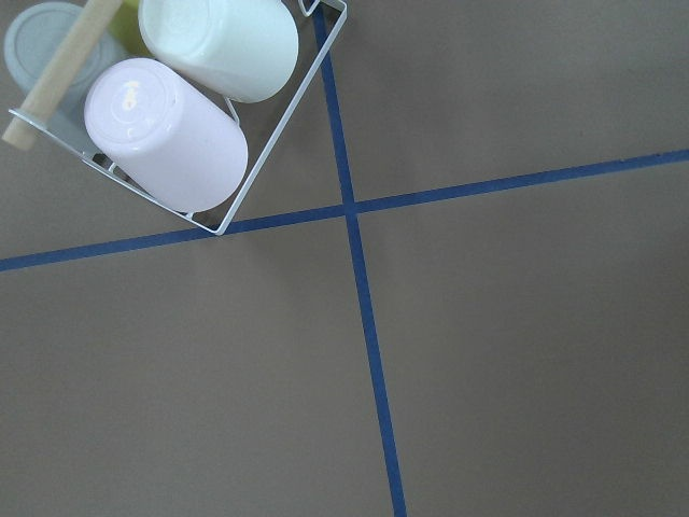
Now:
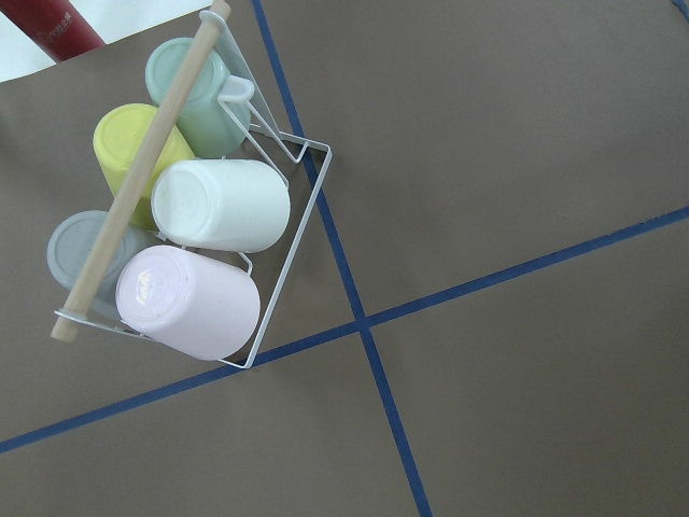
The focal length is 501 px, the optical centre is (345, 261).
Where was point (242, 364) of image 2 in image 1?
[214, 229]
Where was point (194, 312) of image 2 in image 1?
[176, 145]
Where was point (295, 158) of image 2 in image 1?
[306, 10]
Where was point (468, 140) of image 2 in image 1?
[500, 29]
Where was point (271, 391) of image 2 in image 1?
[242, 262]
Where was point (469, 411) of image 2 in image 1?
[444, 315]
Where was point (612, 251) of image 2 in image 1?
[622, 178]
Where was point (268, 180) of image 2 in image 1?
[280, 13]
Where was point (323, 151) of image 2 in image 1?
[337, 10]
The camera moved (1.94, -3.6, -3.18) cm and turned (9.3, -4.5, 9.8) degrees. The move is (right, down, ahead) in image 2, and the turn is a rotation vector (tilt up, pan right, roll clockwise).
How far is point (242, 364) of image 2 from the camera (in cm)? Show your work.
Match in image 1: (214, 229)
Lens distortion: small
With the camera's turn undone = (214, 229) rotated by (-9.3, 4.5, -9.8) degrees = (258, 329)
Parallax in y = 329 − 364 = -35 px
Pixels from centre = 329 − 261 = 68 px
Depth = (focal length × move down − pixels from centre × move ahead) ÷ parallax = (501 × (-3.6) − 68 × (-3.18)) ÷ (-35) = (-1803.6 − (-216.24)) ÷ (-35) = -1587.36 ÷ (-35) = 45.4 cm
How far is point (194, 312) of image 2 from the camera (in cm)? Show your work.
Match in image 1: (176, 145)
Lens distortion: small
With the camera's turn undone = (176, 145) rotated by (-9.3, 4.5, -9.8) degrees = (212, 255)
Parallax in y = 255 − 312 = -57 px
Pixels from centre = 255 − 261 = -6 px
Depth = (focal length × move down − pixels from centre × move ahead) ÷ parallax = (501 × (-3.6) − (-6) × (-3.18)) ÷ (-57) = (-1803.6 − 19.08) ÷ (-57) = -1822.68 ÷ (-57) = 32.0 cm
